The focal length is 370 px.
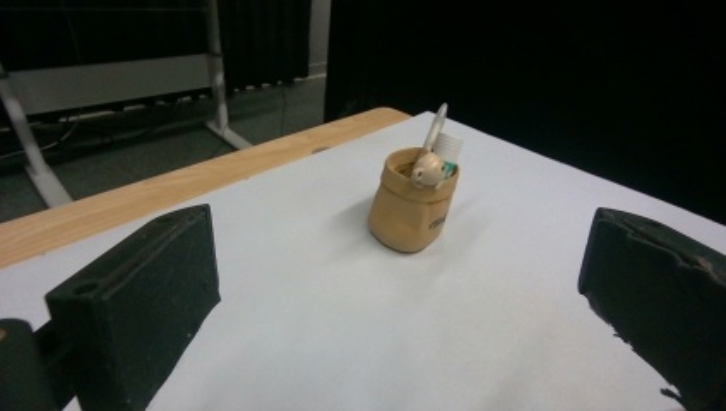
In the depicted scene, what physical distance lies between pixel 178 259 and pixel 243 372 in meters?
0.204

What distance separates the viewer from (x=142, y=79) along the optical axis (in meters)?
1.532

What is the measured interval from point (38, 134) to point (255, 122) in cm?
94.0

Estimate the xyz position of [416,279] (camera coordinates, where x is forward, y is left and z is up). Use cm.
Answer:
(33.7, -4.9, -6.7)

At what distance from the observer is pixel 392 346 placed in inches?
10.85

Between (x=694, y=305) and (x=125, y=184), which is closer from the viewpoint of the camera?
(x=694, y=305)

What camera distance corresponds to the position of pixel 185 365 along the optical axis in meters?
0.244

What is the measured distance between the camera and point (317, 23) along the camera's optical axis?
2.658m

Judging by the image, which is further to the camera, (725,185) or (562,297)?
(725,185)

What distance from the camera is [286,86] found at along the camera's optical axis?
2.569 metres

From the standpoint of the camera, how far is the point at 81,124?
1.786 m

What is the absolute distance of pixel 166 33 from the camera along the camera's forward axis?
1.633 meters

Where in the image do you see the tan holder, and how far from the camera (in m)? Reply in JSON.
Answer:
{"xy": [413, 201], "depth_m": 0.333}

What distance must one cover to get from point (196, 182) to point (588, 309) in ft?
1.455

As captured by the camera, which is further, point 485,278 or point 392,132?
point 392,132

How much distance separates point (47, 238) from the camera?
347 mm

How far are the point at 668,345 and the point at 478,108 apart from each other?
1.067m

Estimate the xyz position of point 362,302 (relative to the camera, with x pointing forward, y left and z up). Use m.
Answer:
(0.308, 0.001, -0.080)
